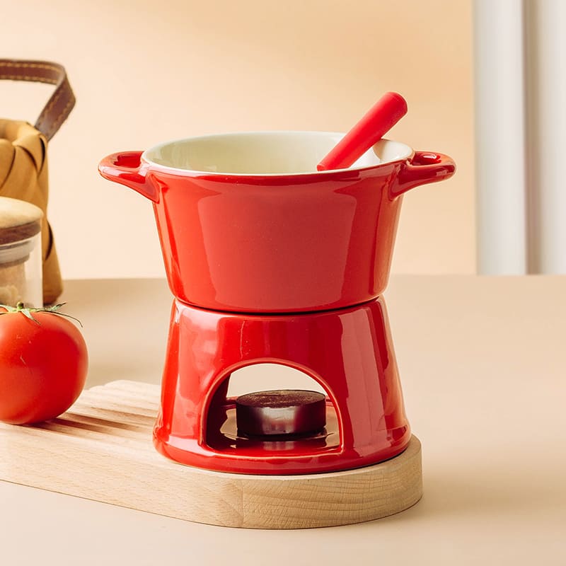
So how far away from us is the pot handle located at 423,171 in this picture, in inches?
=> 26.9 in
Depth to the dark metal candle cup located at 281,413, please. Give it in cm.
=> 70.6 cm
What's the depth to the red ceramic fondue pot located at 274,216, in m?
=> 0.662 m
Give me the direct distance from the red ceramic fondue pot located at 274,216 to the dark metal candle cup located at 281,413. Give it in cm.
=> 9.5 cm
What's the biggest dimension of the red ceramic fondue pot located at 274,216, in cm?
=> 14.6 cm
